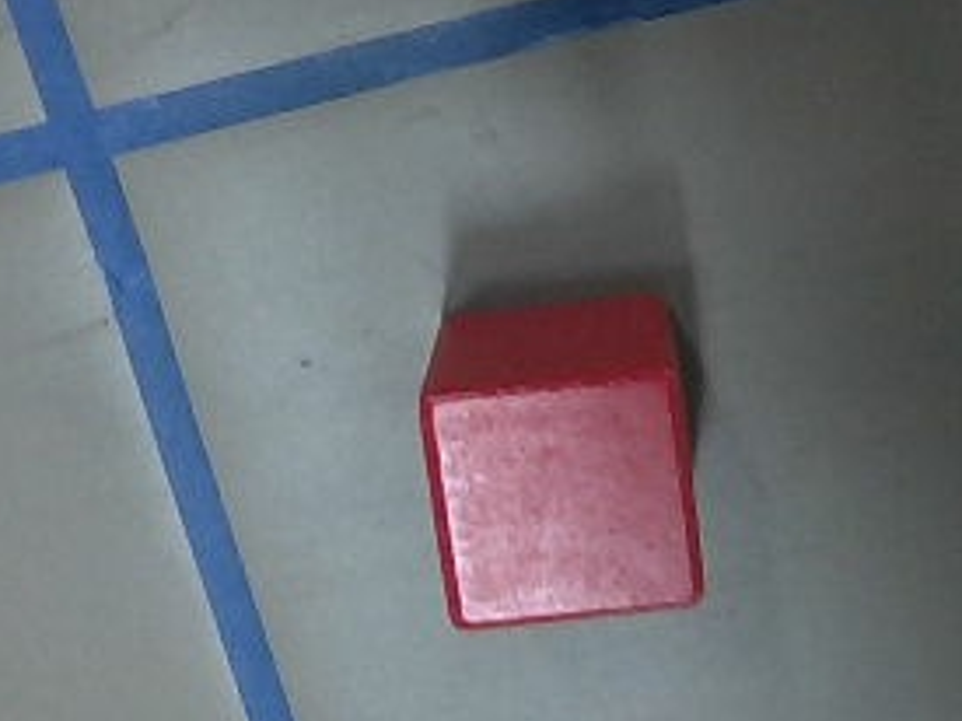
teleop here, will the red block fit between the pads at 4 in open? Return a boolean. True
